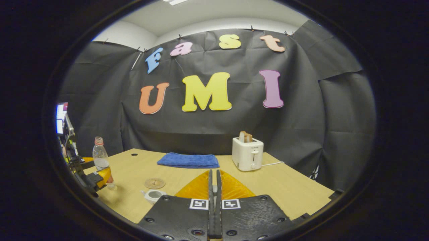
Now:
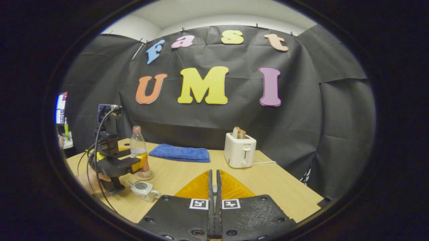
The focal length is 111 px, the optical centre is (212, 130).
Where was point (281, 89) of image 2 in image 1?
[282, 91]
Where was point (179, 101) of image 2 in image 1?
[183, 109]
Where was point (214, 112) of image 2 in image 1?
[219, 119]
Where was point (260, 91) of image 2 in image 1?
[263, 94]
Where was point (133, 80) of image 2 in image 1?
[135, 90]
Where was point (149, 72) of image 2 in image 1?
[151, 82]
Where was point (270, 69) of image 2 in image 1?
[270, 72]
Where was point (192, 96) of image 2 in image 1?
[196, 104]
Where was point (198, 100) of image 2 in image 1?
[202, 107]
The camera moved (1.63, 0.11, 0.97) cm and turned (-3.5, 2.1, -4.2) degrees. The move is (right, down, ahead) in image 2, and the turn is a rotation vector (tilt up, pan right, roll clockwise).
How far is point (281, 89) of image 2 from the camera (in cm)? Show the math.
Match in image 1: (282, 91)
Lens distortion: too large to triangulate
Estimated depth ~ 56.8 cm
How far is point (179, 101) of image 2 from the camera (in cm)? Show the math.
Match in image 1: (183, 109)
Lens distortion: too large to triangulate
Estimated depth ~ 76.9 cm
